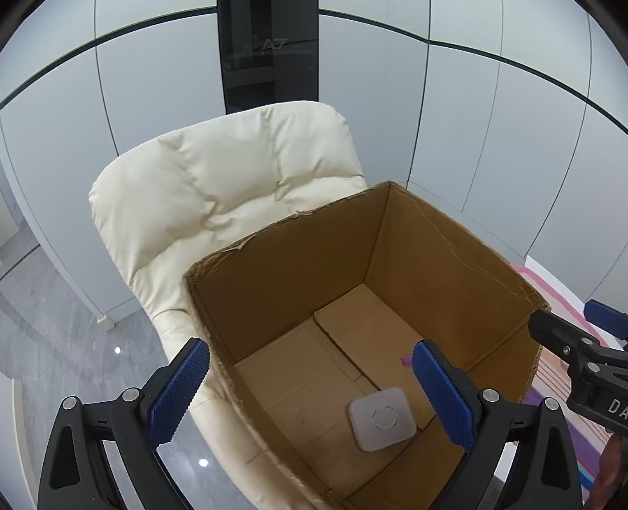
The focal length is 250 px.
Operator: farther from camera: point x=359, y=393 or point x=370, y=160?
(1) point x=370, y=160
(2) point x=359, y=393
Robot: (1)
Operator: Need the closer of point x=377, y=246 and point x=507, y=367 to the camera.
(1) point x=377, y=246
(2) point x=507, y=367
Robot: (2)
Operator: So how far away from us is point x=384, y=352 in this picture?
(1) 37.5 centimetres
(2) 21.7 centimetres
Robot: (1)
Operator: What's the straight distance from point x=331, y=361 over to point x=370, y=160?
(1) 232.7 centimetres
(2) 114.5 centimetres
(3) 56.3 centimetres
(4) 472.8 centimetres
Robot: (2)
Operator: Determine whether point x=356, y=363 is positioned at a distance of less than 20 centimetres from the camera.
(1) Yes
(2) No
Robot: (2)
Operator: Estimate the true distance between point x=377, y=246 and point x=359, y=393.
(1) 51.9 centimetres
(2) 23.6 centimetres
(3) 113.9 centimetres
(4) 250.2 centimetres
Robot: (2)
